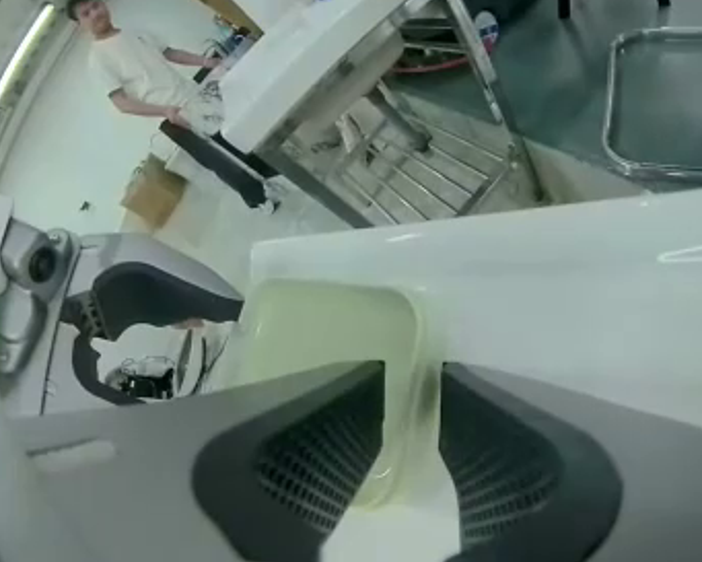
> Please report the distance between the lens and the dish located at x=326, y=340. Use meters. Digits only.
0.154
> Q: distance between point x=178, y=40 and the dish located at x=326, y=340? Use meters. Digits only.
4.877
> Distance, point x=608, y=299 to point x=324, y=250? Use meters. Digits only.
0.132
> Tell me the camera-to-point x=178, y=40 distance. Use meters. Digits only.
3.147
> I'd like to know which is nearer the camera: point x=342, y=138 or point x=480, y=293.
point x=480, y=293
